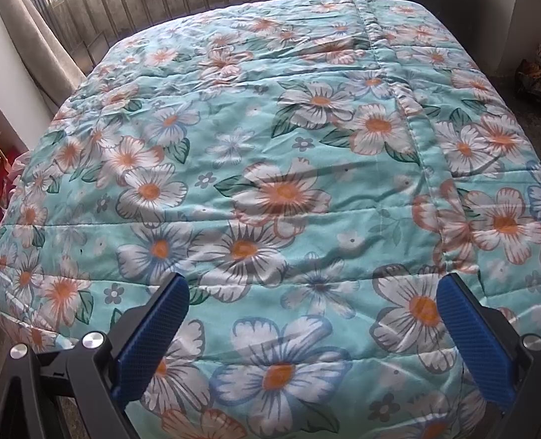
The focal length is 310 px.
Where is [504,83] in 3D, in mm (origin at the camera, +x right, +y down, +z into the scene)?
(979, -567, 916)

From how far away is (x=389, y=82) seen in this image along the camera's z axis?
27.0 centimetres

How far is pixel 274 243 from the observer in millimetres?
200

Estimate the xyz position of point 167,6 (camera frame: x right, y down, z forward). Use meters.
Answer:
(-0.815, -1.525, 1.764)

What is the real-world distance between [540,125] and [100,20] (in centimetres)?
279.4

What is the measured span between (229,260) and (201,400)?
9.2cm

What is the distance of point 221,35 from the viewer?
387 mm

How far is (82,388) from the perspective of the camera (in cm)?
5.4

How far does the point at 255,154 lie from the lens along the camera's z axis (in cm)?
24.3

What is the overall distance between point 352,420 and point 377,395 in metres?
0.020

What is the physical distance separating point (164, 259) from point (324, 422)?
0.482 feet

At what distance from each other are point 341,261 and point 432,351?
79 mm

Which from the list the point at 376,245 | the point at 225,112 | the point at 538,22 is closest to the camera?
the point at 376,245

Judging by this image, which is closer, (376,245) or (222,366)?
(222,366)

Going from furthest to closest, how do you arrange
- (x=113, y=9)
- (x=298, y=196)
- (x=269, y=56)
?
(x=113, y=9) > (x=269, y=56) > (x=298, y=196)

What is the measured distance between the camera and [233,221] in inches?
8.38

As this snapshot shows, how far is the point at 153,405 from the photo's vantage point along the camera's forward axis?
15.1 centimetres

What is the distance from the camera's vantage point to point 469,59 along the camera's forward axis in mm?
293

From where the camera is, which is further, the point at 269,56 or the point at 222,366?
the point at 269,56

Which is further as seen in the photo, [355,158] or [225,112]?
[225,112]

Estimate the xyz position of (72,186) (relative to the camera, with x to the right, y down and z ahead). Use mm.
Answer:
(-207, -29, 268)

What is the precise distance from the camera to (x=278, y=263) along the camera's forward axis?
190 mm

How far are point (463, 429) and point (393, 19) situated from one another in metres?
0.506
